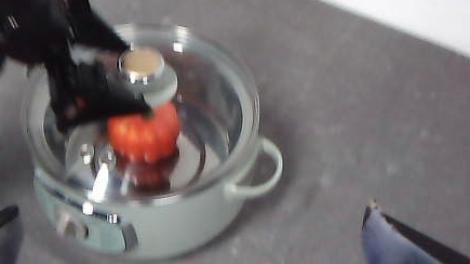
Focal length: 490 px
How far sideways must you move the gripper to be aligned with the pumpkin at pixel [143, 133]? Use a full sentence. The arm's lateral step to align the jaws with the pumpkin at pixel [143, 133] is 5.5 centimeters left.
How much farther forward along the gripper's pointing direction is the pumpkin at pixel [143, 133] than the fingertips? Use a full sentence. Depth-wise, along the approach, the pumpkin at pixel [143, 133] lies in front of the fingers by 37.2 centimeters.
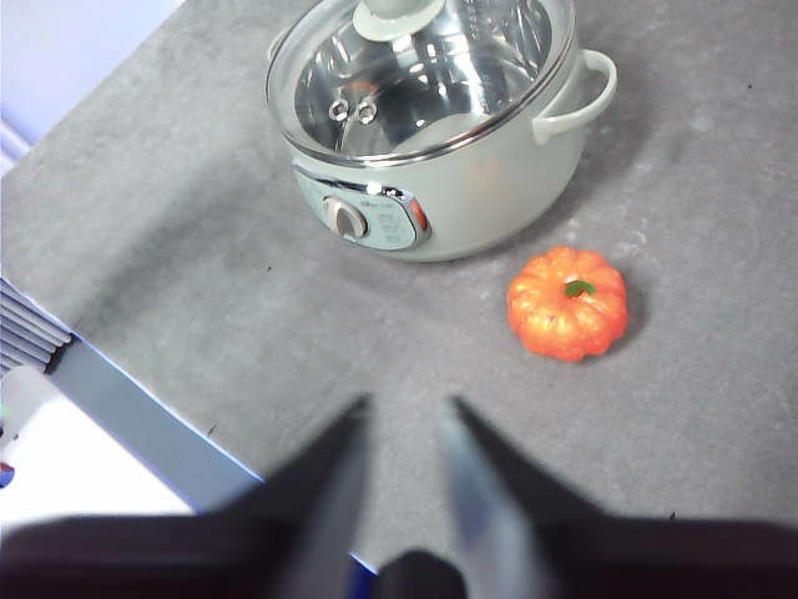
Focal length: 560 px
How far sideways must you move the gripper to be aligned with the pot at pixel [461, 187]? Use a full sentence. The arm's lateral step to align the jaws with the pot at pixel [461, 187] is 3.8 centimeters right.
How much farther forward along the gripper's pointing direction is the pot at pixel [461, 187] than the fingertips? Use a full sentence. Depth-wise, along the approach, the pot at pixel [461, 187] lies in front of the fingers by 27.7 centimeters.
